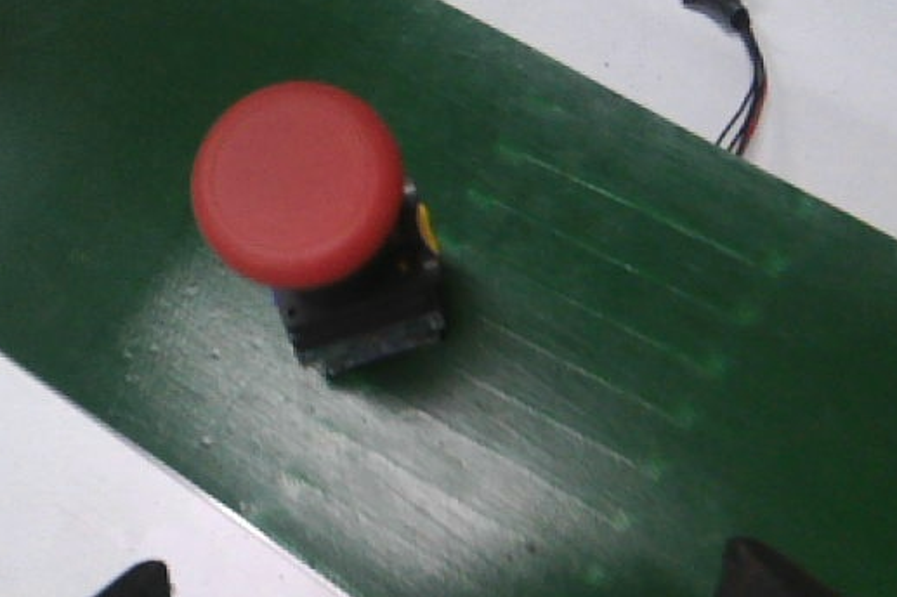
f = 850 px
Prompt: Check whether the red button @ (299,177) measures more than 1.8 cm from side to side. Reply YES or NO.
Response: YES

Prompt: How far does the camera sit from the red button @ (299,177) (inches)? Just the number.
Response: 6.1

